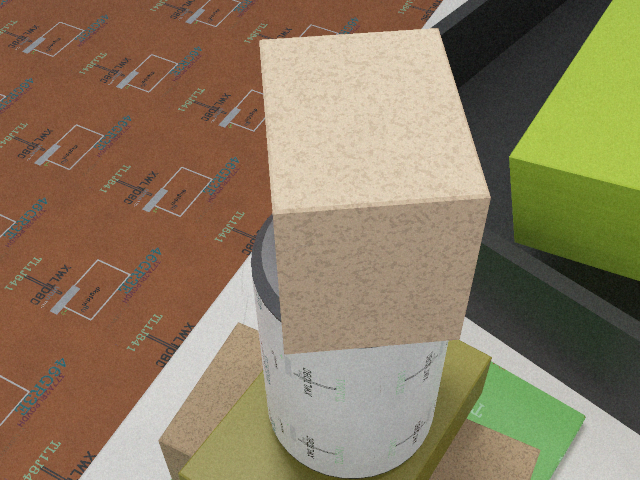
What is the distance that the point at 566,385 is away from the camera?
498mm

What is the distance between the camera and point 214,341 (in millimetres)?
521

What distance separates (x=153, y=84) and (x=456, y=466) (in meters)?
1.535

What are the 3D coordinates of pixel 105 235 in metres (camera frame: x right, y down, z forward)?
(-0.396, -0.008, 1.518)

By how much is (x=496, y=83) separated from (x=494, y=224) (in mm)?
155

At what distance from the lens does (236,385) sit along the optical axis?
418 millimetres

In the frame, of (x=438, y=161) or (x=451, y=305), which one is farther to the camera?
(x=451, y=305)

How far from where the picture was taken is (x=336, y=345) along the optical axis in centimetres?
25.7

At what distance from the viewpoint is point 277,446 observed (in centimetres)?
35.8

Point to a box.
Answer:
(370, 189)

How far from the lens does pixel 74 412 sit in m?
1.286

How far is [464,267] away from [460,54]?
442 mm

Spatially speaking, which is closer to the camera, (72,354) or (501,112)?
(501,112)

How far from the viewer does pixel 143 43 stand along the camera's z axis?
188.8 centimetres

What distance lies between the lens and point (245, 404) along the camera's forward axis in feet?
1.218

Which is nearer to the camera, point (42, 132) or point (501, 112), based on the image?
point (501, 112)

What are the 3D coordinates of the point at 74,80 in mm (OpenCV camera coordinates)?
(-539, -350, 1806)

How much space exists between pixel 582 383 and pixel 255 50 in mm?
1505
